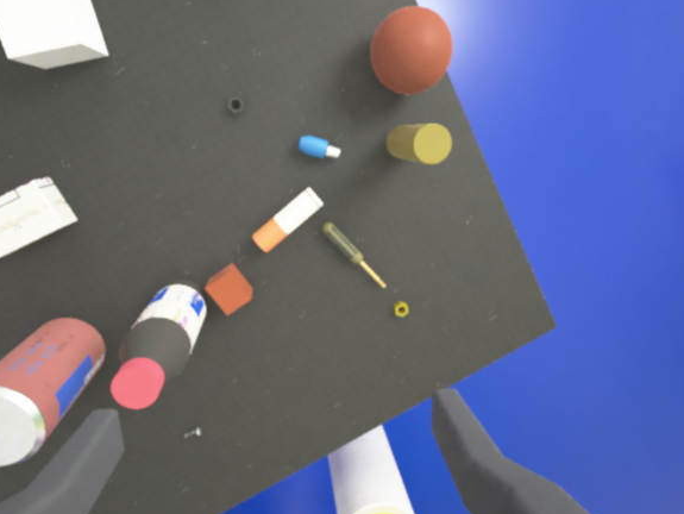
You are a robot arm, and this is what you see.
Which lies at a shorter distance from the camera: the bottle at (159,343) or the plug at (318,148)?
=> the bottle
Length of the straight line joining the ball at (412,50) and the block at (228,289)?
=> roughly 0.254 m
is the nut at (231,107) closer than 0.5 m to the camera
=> yes
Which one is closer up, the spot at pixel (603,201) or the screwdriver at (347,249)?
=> the screwdriver at (347,249)
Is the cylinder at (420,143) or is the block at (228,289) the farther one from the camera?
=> the block
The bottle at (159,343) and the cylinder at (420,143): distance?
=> roughly 0.242 m
